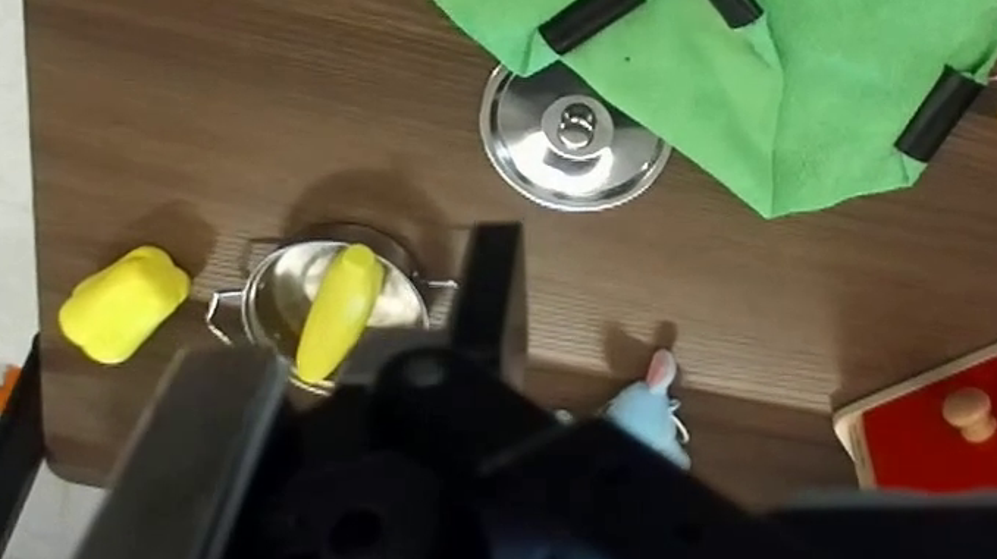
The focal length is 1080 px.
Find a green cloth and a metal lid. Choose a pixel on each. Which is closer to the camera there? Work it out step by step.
Green cloth: pixel (780, 99), depth ≈ 48.6 cm
Metal lid: pixel (577, 157), depth ≈ 53.9 cm
Comparison: 48.6 < 53.9
Answer: green cloth
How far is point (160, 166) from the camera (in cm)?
57.1
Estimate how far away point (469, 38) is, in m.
0.52
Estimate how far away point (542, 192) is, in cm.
54.7
